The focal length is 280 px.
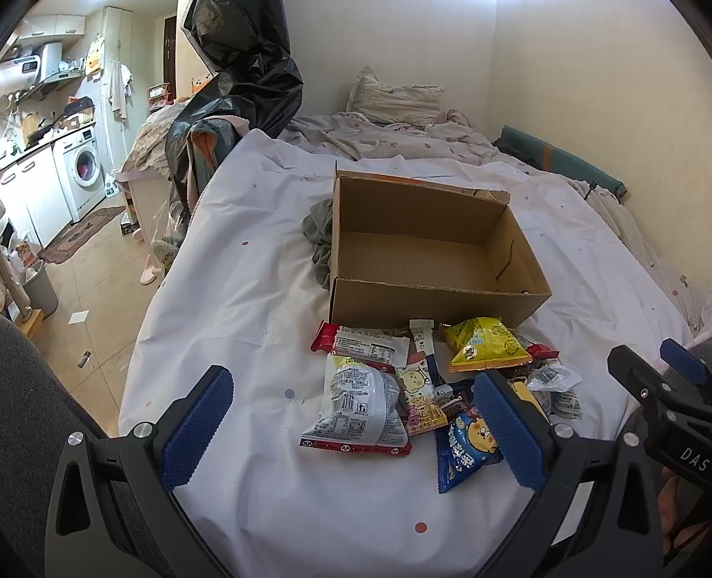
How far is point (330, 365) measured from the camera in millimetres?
296

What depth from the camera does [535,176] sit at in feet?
2.78

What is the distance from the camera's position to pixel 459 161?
99.2cm

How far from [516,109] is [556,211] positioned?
1.15 m

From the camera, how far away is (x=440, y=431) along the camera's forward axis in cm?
24.1

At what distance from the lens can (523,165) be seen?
107.1 cm

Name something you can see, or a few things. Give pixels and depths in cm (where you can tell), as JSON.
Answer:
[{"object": "blue bear bag", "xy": [467, 440], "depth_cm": 20.7}, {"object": "yellow bag", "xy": [485, 348], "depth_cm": 27.0}, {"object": "white-and-red packet", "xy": [360, 408], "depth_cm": 21.6}, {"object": "washing machine", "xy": [82, 169]}, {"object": "black plastic bag", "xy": [244, 75], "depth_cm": 78.3}, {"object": "grey cloth", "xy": [321, 241], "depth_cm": 46.7}]

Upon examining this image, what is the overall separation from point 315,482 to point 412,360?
0.16 metres

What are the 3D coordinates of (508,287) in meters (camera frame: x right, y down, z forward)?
(0.241, -0.003, 0.406)

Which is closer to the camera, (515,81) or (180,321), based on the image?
(180,321)

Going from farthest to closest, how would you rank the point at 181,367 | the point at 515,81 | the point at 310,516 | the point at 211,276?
1. the point at 515,81
2. the point at 211,276
3. the point at 181,367
4. the point at 310,516

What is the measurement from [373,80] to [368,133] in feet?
1.80

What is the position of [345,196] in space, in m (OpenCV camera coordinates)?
(-0.015, -0.135, 0.399)

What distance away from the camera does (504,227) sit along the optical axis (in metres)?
0.42

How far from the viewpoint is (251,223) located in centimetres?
48.8

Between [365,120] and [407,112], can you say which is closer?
[365,120]

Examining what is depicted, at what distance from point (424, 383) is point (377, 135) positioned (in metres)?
1.09

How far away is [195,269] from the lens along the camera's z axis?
378 mm
